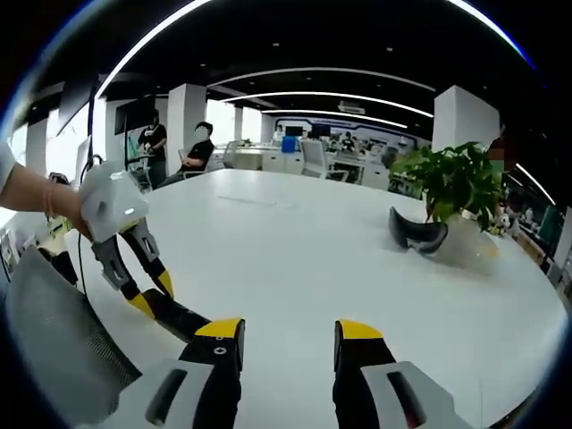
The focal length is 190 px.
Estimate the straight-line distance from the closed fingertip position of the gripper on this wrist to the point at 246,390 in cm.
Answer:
12.4

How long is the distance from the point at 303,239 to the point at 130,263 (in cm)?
39.3

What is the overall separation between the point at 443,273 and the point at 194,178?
1.221 m

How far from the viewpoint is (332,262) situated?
1.171 ft

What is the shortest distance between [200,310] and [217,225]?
27.5 centimetres

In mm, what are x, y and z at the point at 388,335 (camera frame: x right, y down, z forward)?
(140, 145, 203)

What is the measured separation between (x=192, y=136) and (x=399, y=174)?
408.2 cm

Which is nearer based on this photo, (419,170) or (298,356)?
(298,356)

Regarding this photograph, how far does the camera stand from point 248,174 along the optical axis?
3.632ft

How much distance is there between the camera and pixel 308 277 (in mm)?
316

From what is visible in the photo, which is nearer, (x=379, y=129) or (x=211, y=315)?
(x=211, y=315)

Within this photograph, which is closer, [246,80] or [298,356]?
[298,356]

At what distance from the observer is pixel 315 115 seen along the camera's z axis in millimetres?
4759

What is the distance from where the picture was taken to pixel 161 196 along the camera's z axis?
2.273ft

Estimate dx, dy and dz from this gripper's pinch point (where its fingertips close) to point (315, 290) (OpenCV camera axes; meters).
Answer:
(0.034, 0.040, 0.161)

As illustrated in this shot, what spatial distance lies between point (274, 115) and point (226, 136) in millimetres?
1598

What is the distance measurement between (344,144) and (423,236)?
520.7cm

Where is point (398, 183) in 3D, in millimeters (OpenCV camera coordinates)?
(1976, -824, 2863)

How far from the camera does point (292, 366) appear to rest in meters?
0.171

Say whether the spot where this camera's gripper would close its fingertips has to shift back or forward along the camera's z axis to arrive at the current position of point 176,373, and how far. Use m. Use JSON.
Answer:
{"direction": "back", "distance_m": 0.081}

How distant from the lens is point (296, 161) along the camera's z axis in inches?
101.46

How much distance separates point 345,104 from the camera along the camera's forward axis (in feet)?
14.226

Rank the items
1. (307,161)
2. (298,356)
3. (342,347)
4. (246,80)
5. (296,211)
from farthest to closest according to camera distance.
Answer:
(246,80) > (307,161) > (296,211) > (298,356) > (342,347)

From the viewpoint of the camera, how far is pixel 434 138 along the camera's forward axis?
2.262 metres

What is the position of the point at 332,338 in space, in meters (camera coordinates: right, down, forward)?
(0.059, 0.138, 0.207)

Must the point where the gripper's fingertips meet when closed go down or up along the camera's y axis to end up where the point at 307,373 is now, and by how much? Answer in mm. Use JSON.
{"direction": "down", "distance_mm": 103}

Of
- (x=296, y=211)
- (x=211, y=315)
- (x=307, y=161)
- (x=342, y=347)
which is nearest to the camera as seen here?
(x=342, y=347)
